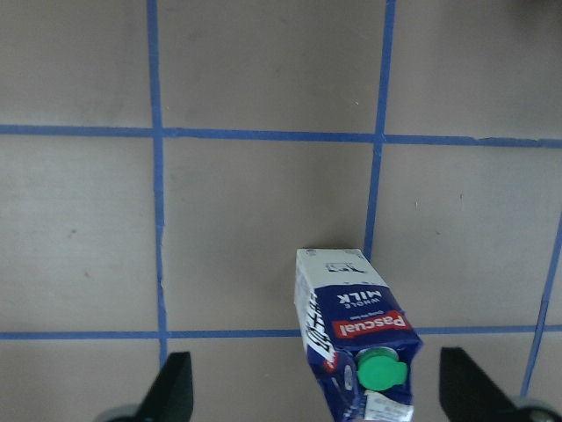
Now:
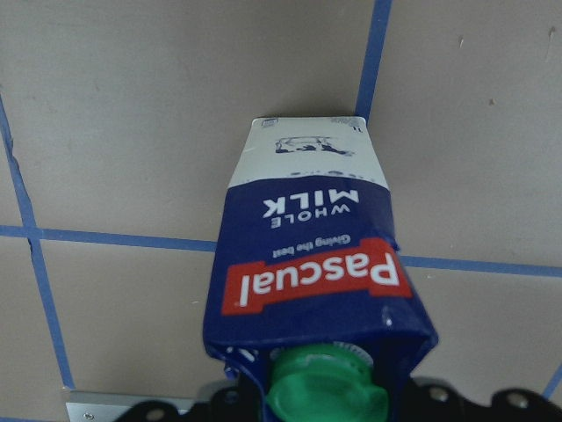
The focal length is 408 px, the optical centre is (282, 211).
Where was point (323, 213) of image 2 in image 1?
[368, 302]
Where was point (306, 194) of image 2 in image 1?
[356, 293]
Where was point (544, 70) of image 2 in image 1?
[462, 214]
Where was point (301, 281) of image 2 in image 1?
[366, 327]
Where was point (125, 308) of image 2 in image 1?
[218, 384]
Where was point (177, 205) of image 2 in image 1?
[260, 307]
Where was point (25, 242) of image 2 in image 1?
[158, 341]
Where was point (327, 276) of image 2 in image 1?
[377, 325]
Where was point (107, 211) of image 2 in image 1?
[215, 315]
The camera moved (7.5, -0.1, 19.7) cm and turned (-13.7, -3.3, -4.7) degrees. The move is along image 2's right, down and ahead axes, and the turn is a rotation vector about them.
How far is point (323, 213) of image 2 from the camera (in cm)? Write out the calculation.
Match in image 1: (368, 302)
Lens distortion: small
Corrected for the turn = (368, 302) rotated by (13.7, 3.3, 4.7) degrees = (387, 211)
Parallax in x = 387 - 323 = 64 px
Pixels from centre = 387 - 282 = 105 px
Depth = (focal length * move right - pixels from centre * move ahead) / parallax = (408 * 7.5 - 105 * 19.7) / 64 = (3060 - 2068.5) / 64 = 991.5 / 64 = 15.5 cm
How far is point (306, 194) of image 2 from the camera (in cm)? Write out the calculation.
Match in image 1: (356, 293)
Lens distortion: small
Corrected for the turn = (356, 293) rotated by (13.7, 3.3, 4.7) degrees = (376, 201)
Parallax in x = 376 - 306 = 70 px
Pixels from centre = 376 - 282 = 94 px
Depth = (focal length * move right - pixels from centre * move ahead) / parallax = (408 * 7.5 - 94 * 19.7) / 70 = (3060 - 1851.8) / 70 = 1208.2 / 70 = 17.3 cm
